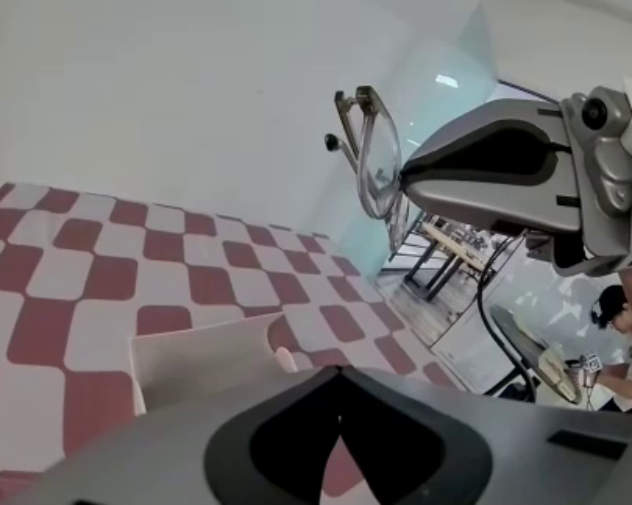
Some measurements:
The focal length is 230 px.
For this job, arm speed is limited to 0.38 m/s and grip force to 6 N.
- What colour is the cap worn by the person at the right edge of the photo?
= The cap is black.
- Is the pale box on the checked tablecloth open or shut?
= The pale box is open.
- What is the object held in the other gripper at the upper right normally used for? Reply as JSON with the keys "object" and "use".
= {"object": "glasses", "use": "worn over the eyes to help a person see"}
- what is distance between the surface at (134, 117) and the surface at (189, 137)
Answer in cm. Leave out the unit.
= 22.7
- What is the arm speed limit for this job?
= The arm speed limit is 0.38 m/s.
